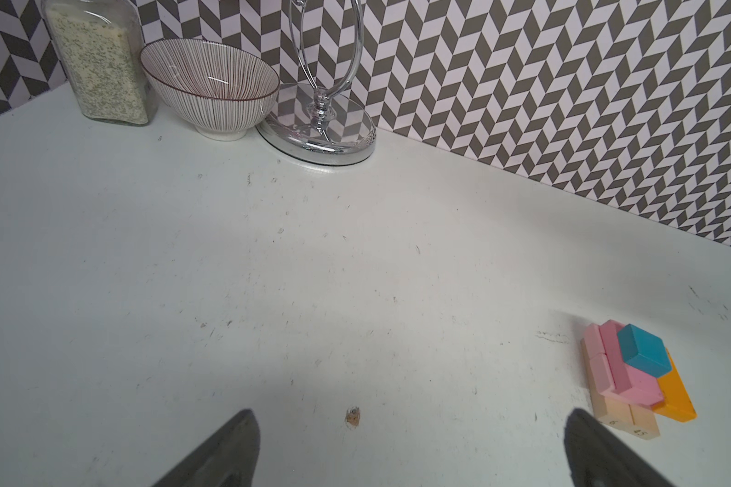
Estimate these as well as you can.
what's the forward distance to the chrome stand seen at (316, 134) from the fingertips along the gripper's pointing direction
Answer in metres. Something like 0.309 metres.
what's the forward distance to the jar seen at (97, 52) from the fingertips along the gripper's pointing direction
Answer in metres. Something like 0.234 metres.
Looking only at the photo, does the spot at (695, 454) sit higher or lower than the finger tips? In the photo, the spot at (695, 454) appears lower than the finger tips.
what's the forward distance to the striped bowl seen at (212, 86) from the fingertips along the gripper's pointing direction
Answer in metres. Something like 0.324 metres.
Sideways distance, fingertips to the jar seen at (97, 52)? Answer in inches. 9.8 inches to the left or so.
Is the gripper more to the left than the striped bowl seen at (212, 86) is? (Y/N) N
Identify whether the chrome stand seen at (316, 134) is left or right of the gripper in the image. From what I can see, left.
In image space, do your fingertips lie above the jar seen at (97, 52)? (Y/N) N.
